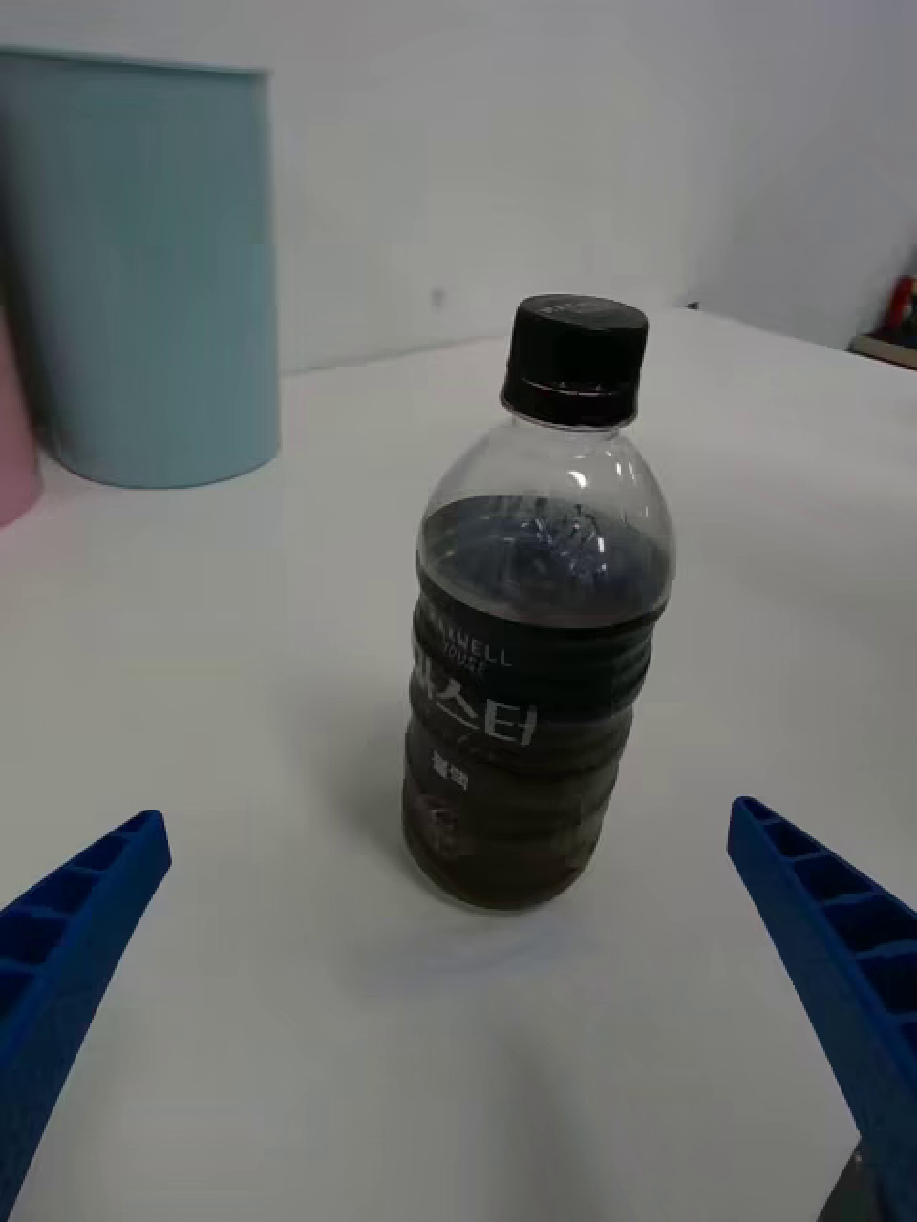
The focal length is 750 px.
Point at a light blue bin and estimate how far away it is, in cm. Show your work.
Position in the image: (138, 268)
Endpoints: (140, 63), (140, 487)
Size in the image = 487 − 63 = 424 px
Real size ≈ 21.8 cm
Distance = focal length × real size / size in the image = 750 × 21.8 / 424 = 38.6 cm
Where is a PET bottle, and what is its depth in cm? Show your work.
Position in the image: (533, 632)
Endpoints: (419, 596), (663, 611)
Size in the image = √((663 − 419)² + (611 − 596)²) = 244 px
Real size ≈ 6.3 cm
Distance = focal length × real size / size in the image = 750 × 6.3 / 244 = 19.4 cm
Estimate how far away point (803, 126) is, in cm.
95.2
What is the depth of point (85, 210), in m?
0.373
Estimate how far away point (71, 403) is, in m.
0.440
